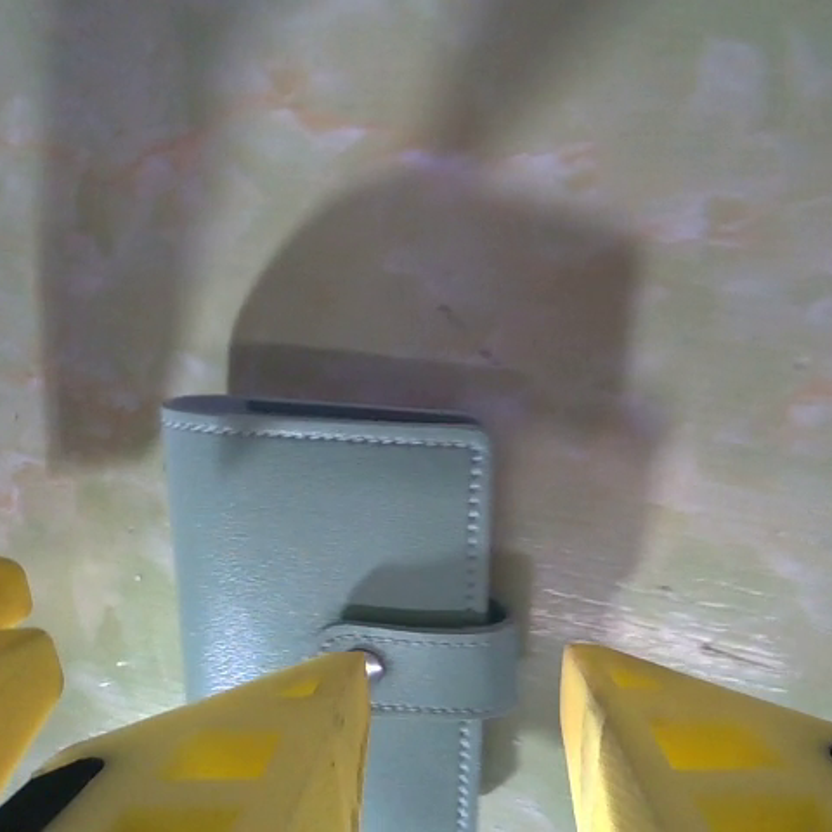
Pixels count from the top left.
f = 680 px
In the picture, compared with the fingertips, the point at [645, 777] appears lower.
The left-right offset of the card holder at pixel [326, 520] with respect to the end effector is 3 centimetres to the left.
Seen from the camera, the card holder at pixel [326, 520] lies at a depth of 14 centimetres.
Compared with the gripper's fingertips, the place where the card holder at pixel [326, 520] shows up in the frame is higher.
